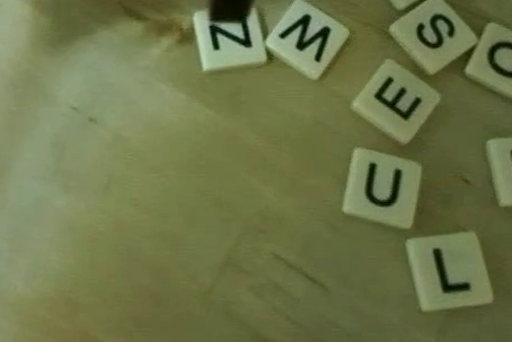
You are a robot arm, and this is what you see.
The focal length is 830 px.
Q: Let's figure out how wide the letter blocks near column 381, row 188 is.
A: About 19 millimeters.
